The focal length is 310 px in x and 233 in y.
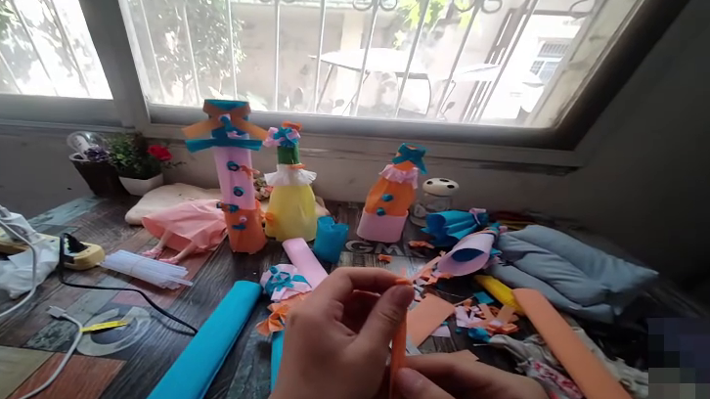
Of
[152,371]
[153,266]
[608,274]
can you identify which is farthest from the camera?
[608,274]

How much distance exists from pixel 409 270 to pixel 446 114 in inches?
153.06

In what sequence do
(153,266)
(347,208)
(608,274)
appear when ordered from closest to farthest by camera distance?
(153,266)
(608,274)
(347,208)

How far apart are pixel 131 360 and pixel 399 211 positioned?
19.41 inches

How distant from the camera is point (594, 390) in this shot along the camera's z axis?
11.61 inches

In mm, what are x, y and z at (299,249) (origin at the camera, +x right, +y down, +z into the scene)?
(-95, 113, 509)

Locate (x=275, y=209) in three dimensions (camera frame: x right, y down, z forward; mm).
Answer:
(-142, 23, 537)

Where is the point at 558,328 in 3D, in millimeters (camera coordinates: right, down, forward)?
(242, 207, 378)

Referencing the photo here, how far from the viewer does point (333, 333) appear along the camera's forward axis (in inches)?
5.35

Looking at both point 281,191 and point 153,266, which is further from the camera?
point 281,191

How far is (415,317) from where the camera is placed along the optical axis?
396 mm

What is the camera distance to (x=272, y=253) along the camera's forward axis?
0.516 metres

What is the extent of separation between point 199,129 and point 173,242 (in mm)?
269

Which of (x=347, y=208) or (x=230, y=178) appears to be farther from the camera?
(x=347, y=208)

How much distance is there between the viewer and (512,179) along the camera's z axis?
2.639ft

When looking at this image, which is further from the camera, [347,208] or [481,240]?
[347,208]

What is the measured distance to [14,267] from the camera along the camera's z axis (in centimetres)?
34.7

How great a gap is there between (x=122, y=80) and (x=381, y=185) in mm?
606

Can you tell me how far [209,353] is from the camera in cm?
26.7

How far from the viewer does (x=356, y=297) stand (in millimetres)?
184

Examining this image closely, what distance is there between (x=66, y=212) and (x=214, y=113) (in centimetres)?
50.0

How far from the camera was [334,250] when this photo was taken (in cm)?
50.1

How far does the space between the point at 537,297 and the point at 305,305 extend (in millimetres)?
411
